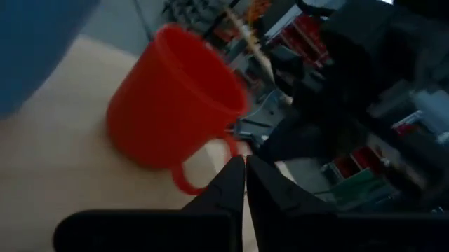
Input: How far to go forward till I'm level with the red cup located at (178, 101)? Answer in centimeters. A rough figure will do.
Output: approx. 4 centimeters
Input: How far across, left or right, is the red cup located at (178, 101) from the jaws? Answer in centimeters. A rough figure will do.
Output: left: 4 centimeters
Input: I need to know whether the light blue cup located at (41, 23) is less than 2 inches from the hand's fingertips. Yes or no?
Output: no
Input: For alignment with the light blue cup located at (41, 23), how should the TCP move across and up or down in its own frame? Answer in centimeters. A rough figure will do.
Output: left: 9 centimeters, then up: 7 centimeters
